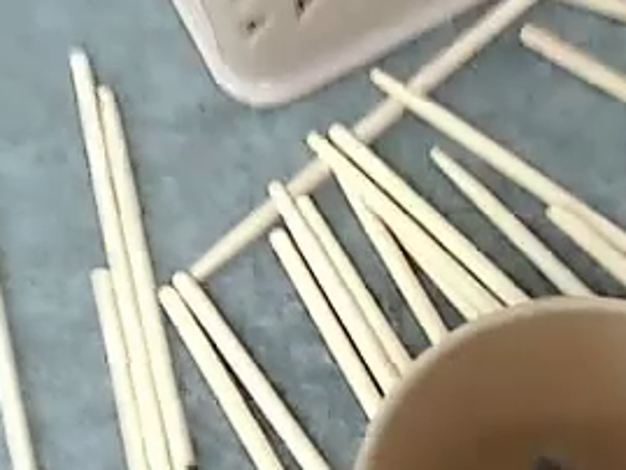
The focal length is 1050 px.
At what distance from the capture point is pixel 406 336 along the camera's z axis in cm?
28.5

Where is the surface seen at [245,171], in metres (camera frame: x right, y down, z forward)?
(-0.020, -0.019, 0.316)

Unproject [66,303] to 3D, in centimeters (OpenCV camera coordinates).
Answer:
(-7.2, 2.0, 30.6)

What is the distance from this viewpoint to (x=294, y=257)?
11.66 inches

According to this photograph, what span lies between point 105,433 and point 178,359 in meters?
0.029

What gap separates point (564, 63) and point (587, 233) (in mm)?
58

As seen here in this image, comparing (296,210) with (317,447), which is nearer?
(317,447)

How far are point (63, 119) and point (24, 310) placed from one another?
0.213 ft

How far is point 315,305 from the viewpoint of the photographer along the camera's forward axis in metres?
0.289

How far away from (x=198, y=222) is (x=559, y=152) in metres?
0.106

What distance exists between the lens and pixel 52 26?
351mm

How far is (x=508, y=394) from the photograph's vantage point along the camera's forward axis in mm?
183

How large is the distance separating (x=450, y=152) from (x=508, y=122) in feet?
0.062

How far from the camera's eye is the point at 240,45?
30.2 centimetres

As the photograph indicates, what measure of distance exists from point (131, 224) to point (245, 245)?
0.114 ft

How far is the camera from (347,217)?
303 millimetres

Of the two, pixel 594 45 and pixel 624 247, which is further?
pixel 594 45

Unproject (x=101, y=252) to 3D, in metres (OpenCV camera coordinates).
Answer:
(-0.063, 0.005, 0.312)

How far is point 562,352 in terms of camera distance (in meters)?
0.174

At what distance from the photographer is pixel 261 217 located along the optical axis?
0.304 metres
